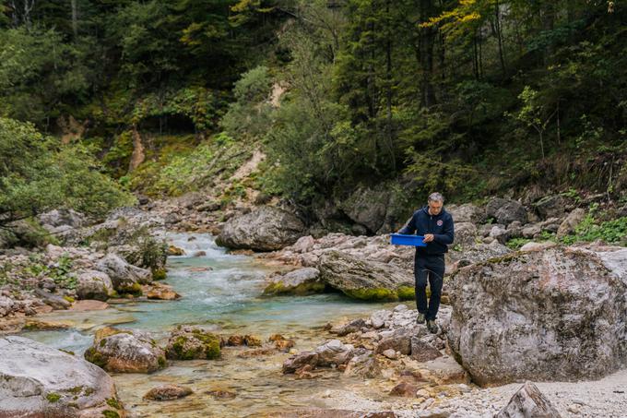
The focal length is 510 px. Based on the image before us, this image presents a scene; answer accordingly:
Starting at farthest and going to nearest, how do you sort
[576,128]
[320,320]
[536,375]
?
1. [576,128]
2. [320,320]
3. [536,375]

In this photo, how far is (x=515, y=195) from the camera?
15484 mm

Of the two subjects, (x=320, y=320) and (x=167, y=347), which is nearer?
(x=167, y=347)

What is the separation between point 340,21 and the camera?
22312mm

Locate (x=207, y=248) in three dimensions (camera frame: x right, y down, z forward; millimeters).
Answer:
(-4100, 1526, 19797)

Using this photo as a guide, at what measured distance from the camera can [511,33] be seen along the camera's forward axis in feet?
71.3

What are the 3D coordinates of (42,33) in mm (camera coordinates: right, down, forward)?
(-19670, -12734, 37375)

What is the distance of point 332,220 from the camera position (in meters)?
20.6

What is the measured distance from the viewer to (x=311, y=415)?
4.75 m

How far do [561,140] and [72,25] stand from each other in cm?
3807

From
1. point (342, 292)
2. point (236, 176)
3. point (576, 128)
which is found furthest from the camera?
point (236, 176)

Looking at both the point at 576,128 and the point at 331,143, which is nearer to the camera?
the point at 576,128

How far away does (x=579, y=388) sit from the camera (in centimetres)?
454

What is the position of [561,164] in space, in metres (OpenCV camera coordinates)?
(6.94, -1.24, 14.36)

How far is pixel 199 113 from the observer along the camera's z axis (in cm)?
3619

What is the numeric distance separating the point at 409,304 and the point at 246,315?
316 cm

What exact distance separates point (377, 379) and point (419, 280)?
155cm

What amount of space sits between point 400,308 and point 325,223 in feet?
39.6

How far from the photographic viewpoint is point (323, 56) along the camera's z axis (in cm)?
2248

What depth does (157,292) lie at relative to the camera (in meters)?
11.7

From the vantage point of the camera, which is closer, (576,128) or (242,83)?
(576,128)

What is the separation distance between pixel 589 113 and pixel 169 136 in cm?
2912

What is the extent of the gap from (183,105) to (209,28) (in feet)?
18.8
